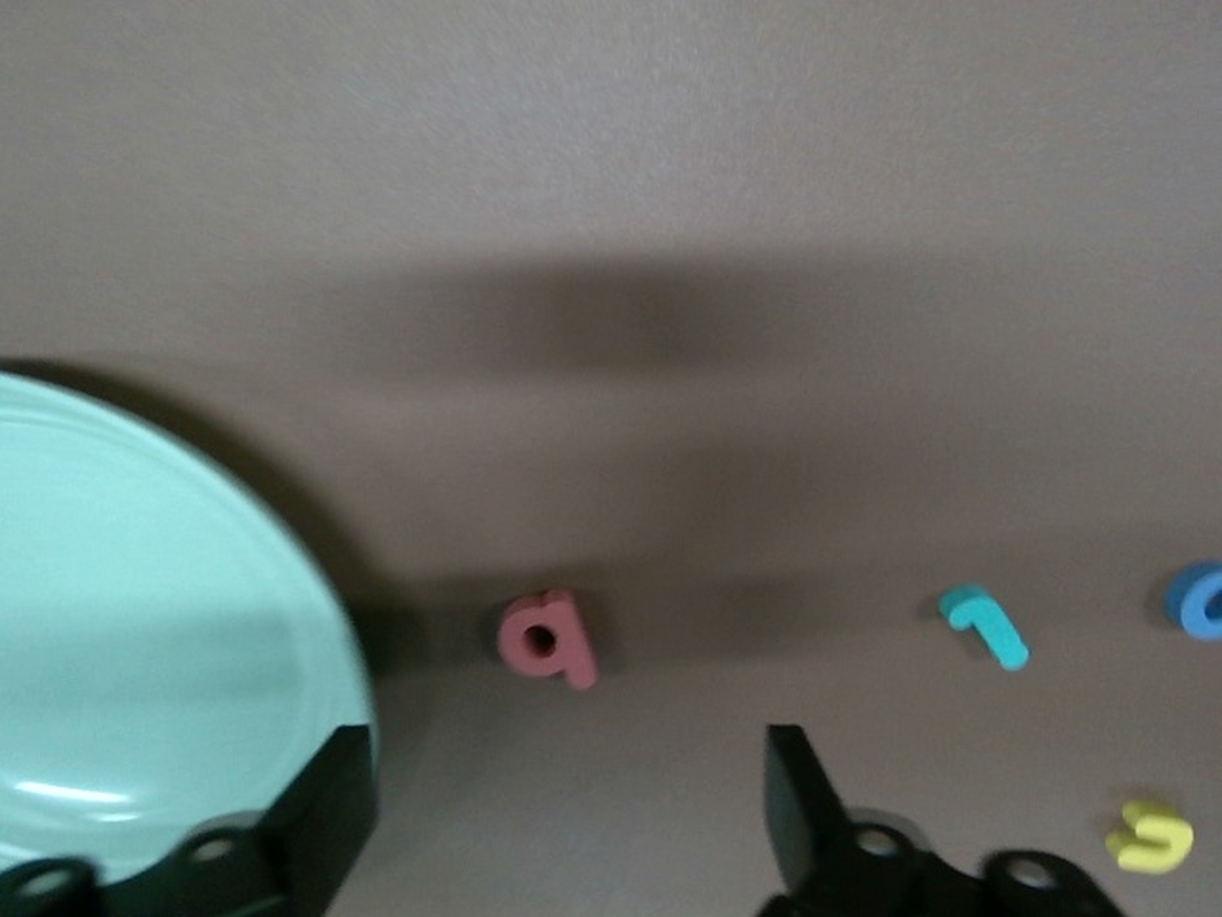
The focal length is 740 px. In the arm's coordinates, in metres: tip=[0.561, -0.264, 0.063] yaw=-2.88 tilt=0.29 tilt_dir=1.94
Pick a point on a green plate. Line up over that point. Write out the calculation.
Green plate: at (180, 658)
Spot straight below the gripper: (574, 603)
Offset right in the picture ≈ -0.119 m
Offset up in the picture ≈ -0.014 m
Picture right, in the arm's axes = (cos(yaw), sin(yaw)) = (cos(-2.88), sin(-2.88)) = (-0.966, -0.259)
Picture up, in the arm's axes = (-sin(yaw), cos(yaw)) = (0.259, -0.966)
Move = offset right × picture right + offset up × picture up = -0.119 × (-0.966, -0.259) + (-0.014) × (0.259, -0.966) = (0.111, 0.044) m
New position = tip + move = (0.561, -0.264) + (0.111, 0.044) = (0.672, -0.220) m
Distance to move = √(0.111² + 0.044²) = 0.119 m
Lined up before moving (within 0.02 m)? 0.119 ≥ 0.02, so no
